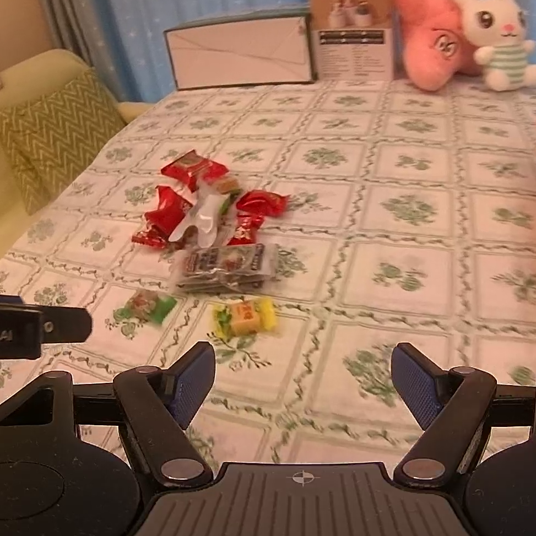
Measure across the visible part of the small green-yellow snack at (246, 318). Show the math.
Actual size ≈ 4.4 cm
Edges: (214, 324), (275, 313)
Size in pixels = √((275 − 214)² + (324 − 313)²) = 62 px
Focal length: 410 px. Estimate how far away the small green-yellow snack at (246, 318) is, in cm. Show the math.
Depth = focal length × actual size ÷ size in pixels = 410 × 4.4 ÷ 62 = 29.1 cm
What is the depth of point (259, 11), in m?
0.687
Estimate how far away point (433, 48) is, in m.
0.572
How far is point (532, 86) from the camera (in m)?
0.593
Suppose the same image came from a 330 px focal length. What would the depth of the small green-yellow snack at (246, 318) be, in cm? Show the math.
Depth = focal length × actual size ÷ size in pixels = 330 × 4.4 ÷ 62 = 23.4 cm
